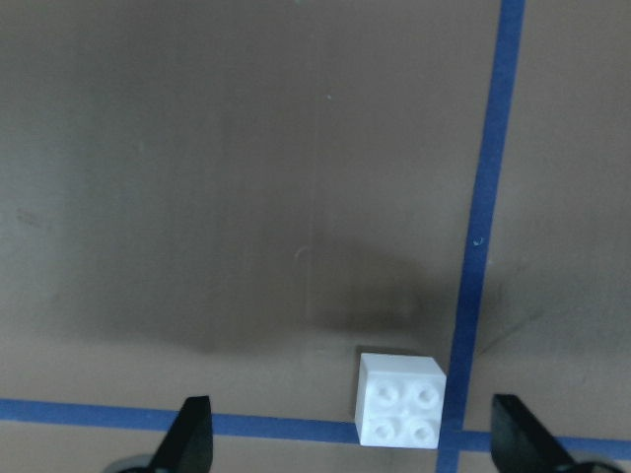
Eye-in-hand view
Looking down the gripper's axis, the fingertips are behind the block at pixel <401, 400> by 20 mm.
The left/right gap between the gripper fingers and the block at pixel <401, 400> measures 21 mm right.
